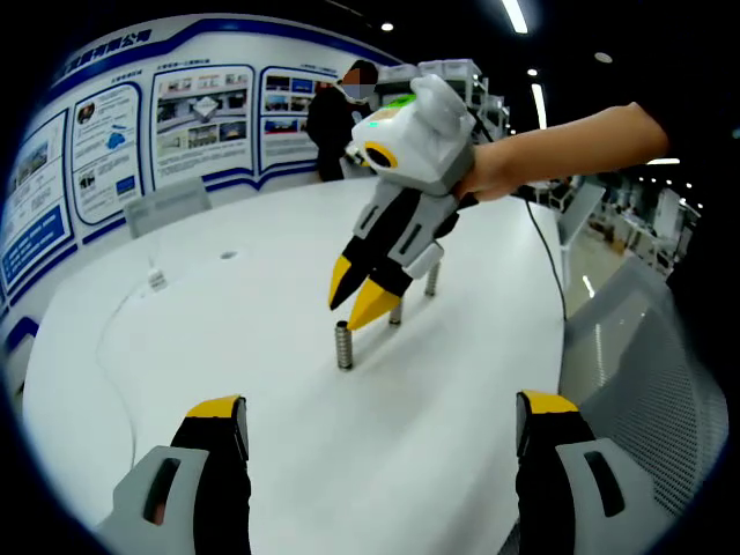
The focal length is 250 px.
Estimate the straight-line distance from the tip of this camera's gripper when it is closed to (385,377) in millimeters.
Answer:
125

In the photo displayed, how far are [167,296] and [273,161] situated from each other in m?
2.194

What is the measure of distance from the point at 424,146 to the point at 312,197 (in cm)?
89.7

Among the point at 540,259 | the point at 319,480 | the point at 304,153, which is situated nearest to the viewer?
the point at 319,480

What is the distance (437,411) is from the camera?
7.90 inches

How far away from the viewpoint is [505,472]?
5.49 inches

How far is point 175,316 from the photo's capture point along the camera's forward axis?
0.279 m

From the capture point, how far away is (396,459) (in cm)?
16.0

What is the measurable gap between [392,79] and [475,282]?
2842 millimetres

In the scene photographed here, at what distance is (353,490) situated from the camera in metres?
0.135

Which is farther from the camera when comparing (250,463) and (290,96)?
(290,96)

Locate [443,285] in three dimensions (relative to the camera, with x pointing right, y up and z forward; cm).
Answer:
(10.8, -0.3, 39.1)

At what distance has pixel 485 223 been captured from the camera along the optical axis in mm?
731

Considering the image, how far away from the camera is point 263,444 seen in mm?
159

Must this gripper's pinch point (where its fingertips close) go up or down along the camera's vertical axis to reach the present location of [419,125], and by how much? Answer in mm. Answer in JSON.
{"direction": "up", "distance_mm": 158}

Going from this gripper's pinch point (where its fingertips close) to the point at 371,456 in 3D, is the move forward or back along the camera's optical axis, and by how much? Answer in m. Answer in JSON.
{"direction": "forward", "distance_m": 0.047}

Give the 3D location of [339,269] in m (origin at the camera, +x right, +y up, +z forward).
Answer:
(-0.034, 0.012, 0.216)

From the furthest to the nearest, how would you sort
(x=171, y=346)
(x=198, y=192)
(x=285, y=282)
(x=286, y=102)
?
(x=286, y=102), (x=198, y=192), (x=285, y=282), (x=171, y=346)

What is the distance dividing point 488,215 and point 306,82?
237.6 cm

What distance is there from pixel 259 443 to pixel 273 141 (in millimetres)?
2481

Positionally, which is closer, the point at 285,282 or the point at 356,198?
the point at 285,282

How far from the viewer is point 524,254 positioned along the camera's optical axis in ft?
1.729

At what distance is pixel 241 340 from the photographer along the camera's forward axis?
0.260 metres

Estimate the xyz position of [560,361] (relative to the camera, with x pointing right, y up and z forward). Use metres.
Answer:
(0.239, -0.102, 0.243)

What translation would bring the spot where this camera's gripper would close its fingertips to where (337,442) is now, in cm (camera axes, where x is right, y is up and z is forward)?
(-3.7, -7.5, 5.6)

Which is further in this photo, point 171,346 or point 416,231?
point 171,346

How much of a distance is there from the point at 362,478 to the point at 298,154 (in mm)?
2682
